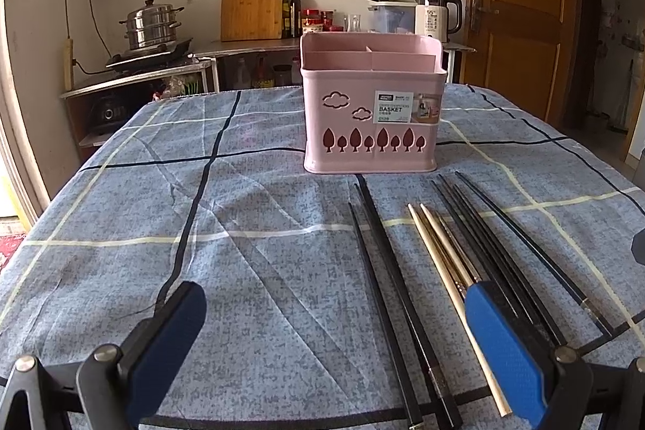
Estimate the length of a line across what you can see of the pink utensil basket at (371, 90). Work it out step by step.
Real size ≈ 13.7 cm
Edge pixels: (304, 103), (440, 103)
Size in the image = 440 - 304 = 136 px
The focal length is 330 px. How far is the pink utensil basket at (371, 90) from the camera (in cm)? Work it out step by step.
Distance from the camera = focal length * real size / size in the image = 330 * 13.7 / 136 = 33.2 cm
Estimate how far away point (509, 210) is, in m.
0.28
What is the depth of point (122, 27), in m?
1.33
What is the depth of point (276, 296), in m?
0.20
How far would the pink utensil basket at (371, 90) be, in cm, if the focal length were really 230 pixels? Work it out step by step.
Distance from the camera = focal length * real size / size in the image = 230 * 13.7 / 136 = 23.2 cm
